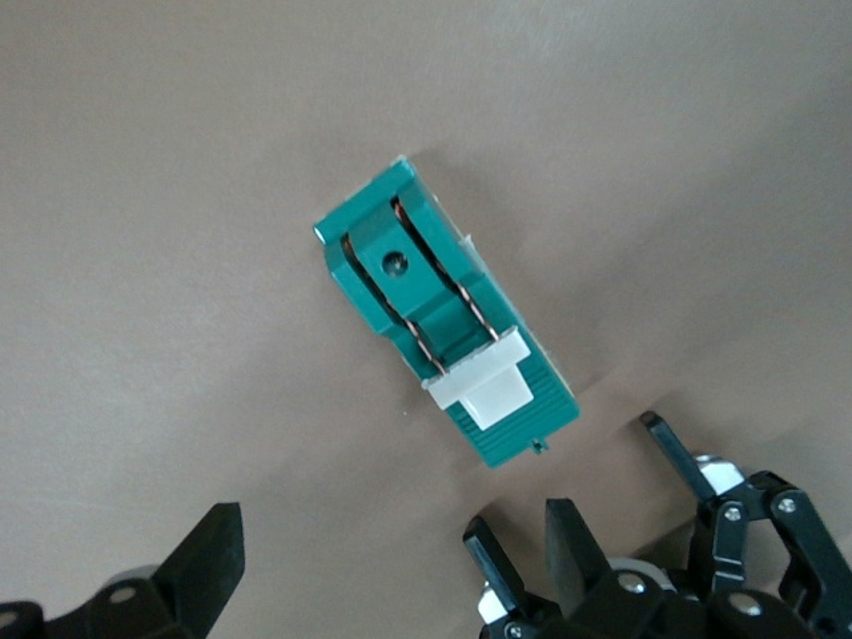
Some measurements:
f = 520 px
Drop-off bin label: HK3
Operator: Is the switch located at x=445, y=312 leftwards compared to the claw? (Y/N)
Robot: N
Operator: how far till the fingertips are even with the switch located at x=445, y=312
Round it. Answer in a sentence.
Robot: Only counting the approach direction, the switch located at x=445, y=312 is forward of the fingertip plane by 0.03 metres.
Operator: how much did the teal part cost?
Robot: I can't tell its price from a photo.
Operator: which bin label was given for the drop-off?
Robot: HK3
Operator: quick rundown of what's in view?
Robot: A teal plastic part with a white piece near one end and two metal strips along it lies at an angle on a plain greyish-beige surface. Black gripper parts with silver screws come in from the bottom left and bottom right, and neither side is holding the part.
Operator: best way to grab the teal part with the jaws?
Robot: Across its narrow width, gently
